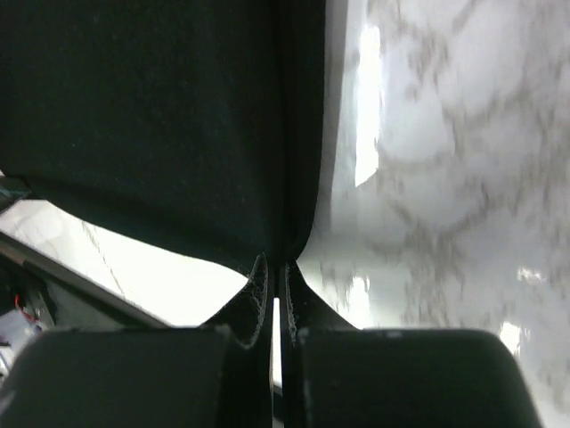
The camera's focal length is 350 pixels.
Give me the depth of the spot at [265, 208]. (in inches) I'd estimate 5.4 in.
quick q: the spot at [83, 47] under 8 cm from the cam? No
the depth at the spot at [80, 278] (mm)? Around 325 mm.
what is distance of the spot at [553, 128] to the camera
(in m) The camera is 0.086 m from the spot at [553, 128].
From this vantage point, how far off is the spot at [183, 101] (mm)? 145 mm, roughly.
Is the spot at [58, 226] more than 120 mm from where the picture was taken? Yes
